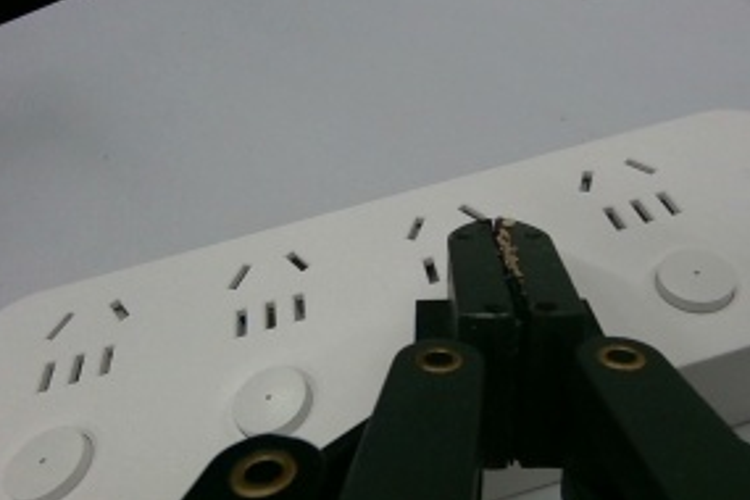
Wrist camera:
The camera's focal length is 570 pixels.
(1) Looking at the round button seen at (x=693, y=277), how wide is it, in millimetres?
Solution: 14 mm
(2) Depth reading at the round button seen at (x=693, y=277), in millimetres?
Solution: Its depth is about 109 mm.
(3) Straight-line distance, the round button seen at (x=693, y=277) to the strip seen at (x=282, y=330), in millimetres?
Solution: It comes to 82 mm.
